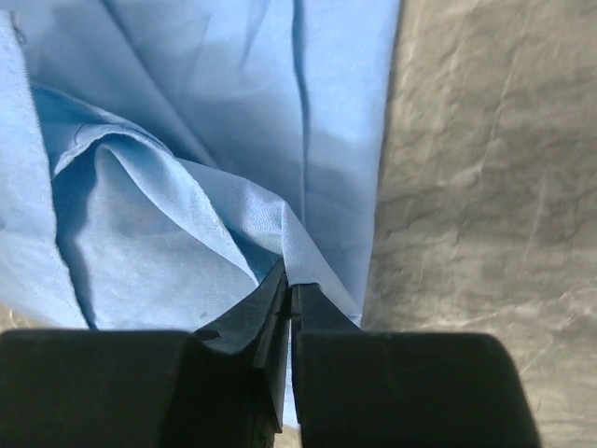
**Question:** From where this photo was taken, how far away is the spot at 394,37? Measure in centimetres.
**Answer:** 12.4 cm

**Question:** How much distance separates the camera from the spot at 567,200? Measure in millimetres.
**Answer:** 128 mm

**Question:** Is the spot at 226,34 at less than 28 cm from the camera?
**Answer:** Yes

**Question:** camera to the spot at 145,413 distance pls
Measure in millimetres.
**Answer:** 30 mm

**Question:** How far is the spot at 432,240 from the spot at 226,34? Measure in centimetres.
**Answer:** 11.5 cm

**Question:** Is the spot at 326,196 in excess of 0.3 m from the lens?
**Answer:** No

